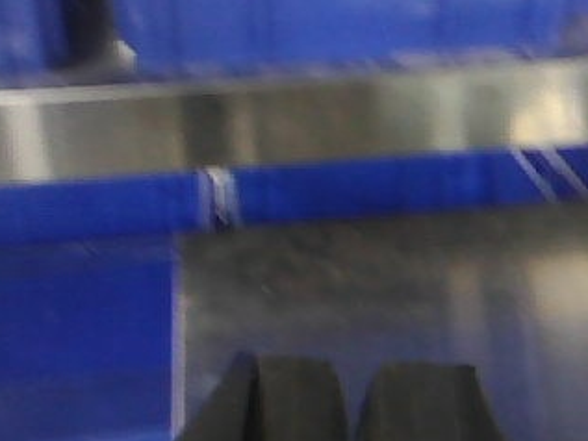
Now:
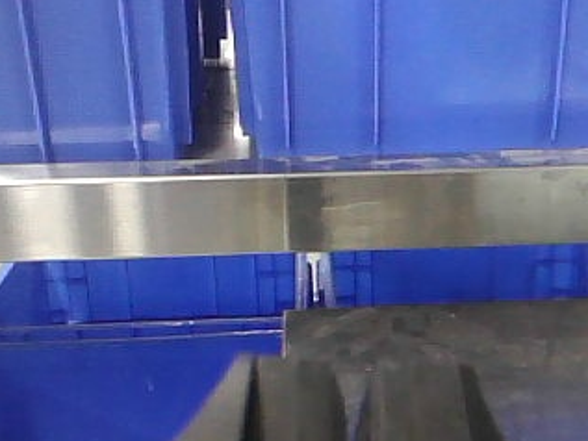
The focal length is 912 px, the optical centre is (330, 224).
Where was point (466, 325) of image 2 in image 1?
[367, 239]
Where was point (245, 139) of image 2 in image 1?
[123, 48]
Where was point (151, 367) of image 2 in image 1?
[51, 296]
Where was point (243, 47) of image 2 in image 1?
out of view
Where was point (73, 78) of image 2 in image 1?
out of view
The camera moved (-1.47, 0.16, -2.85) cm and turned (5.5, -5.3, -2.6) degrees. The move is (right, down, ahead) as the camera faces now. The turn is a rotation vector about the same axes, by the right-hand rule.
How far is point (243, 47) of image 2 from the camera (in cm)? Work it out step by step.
In image 1: out of view, so can't triangulate
Depth by eye ≈ 61.2 cm
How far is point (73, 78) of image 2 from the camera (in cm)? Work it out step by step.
In image 1: out of view, so can't triangulate
Depth by eye ≈ 62.8 cm
